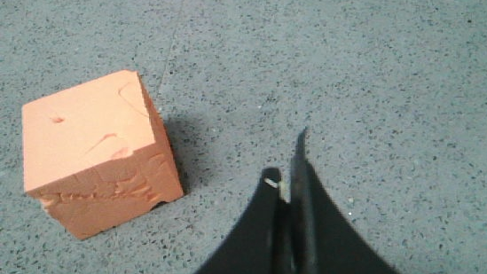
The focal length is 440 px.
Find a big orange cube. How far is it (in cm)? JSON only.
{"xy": [99, 166], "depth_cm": 21.6}
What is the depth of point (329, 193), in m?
0.258
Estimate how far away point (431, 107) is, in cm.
29.3
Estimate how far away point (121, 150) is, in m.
0.219
